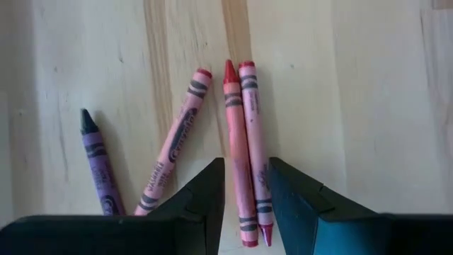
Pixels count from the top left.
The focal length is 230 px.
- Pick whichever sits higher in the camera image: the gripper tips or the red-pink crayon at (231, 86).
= the red-pink crayon at (231, 86)
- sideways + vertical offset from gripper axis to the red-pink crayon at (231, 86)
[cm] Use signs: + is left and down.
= 0.8, -3.7
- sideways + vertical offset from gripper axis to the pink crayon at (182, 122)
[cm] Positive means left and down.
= 3.2, -2.0
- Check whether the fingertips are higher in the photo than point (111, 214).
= yes
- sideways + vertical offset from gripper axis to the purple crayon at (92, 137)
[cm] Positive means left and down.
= 7.7, -1.3
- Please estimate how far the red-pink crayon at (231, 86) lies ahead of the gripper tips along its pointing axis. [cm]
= 1.3
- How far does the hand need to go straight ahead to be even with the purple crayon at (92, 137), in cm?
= 0.7
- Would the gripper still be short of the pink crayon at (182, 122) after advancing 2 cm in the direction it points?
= no
